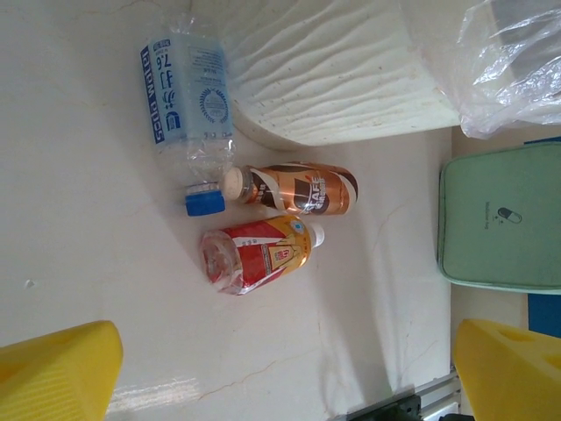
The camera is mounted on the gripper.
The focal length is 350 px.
Question: Could you estimate the x, y, z coordinates of the labelled bottle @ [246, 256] relative to the camera? I'd like them in centimeters, and the axes are x right, y down, z forward.
Answer: (-2.9, 3.9, 28.8)

Question: how far is the blue label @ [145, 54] from the camera along each axis (x right, y down, z forward)? give three numbers in centimeters.
Answer: (-10.8, -12.4, 27.3)

